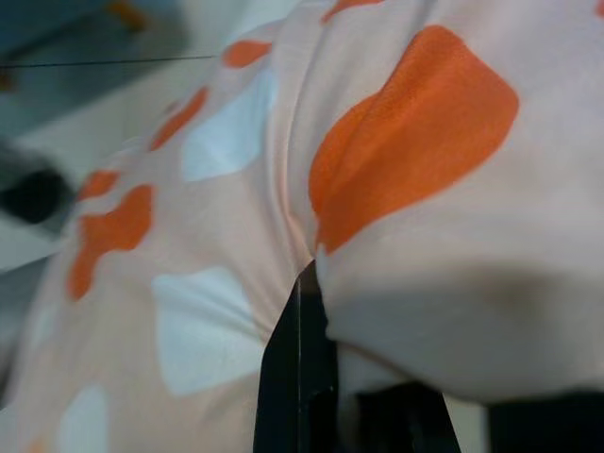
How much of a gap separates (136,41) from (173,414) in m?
0.99

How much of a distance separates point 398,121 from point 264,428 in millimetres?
62

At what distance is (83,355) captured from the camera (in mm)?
115

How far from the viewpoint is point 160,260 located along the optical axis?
11.5 cm

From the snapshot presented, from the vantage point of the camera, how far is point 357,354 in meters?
0.07

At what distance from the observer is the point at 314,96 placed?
109 millimetres

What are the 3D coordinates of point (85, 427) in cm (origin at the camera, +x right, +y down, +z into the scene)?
(-6.0, 5.7, 10.5)

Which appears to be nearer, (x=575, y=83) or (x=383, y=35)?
(x=575, y=83)

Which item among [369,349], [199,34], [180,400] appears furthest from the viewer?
[199,34]

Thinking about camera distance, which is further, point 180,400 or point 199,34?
point 199,34

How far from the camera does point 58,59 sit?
88.3 centimetres

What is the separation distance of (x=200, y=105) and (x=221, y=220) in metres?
0.06

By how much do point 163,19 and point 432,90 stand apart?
3.252 ft

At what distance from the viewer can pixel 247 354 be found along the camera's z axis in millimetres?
100

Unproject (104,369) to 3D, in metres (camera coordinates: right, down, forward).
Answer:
(-0.057, 0.042, 0.109)

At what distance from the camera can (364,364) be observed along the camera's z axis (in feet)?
0.22

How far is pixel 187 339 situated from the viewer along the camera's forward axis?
10.3 cm

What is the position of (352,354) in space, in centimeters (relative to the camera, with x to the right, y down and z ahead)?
(0.9, 2.3, 6.8)

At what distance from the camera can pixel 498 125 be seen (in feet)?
0.23

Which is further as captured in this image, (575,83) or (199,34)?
(199,34)

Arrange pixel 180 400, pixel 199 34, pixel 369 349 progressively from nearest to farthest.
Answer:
pixel 369 349
pixel 180 400
pixel 199 34

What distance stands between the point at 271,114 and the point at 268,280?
0.05 metres

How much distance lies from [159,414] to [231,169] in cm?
7.1
